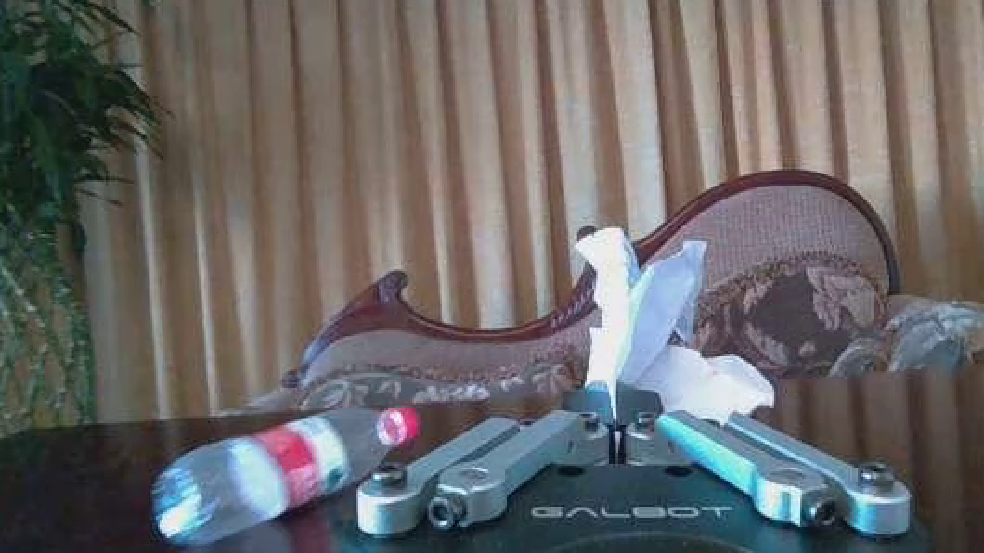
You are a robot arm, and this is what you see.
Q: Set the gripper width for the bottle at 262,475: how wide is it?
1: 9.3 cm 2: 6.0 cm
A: 2: 6.0 cm
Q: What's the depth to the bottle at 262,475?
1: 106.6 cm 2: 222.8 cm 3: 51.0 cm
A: 3: 51.0 cm
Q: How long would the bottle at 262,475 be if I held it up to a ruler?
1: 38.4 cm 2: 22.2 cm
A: 2: 22.2 cm
